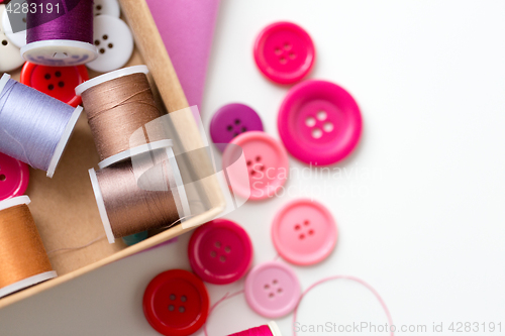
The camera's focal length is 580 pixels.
How long would a straight line from the sewing button at (319, 122) to the red button at (56, 81) be? Roughly is fine. -> About 10 centimeters.
Distance of pixel (382, 89) from the lens? Roughly is fine. -> About 22 centimeters.
Which is further into the scene, the spool of thread at (139, 194) or the light pink button at (304, 232)? -> The light pink button.
What is the depth value of pixel (363, 201)? Roughly is fine. -> About 22 centimeters.
From this vantage point, how far off is pixel (61, 90)? Roughly is fine. -> About 20 centimeters.
